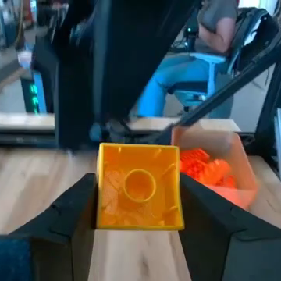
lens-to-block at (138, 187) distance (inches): 3.8
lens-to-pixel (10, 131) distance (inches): 22.9
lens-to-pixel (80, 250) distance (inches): 2.6
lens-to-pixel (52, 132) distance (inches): 23.2
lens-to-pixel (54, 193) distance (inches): 17.1
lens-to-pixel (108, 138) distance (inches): 22.1
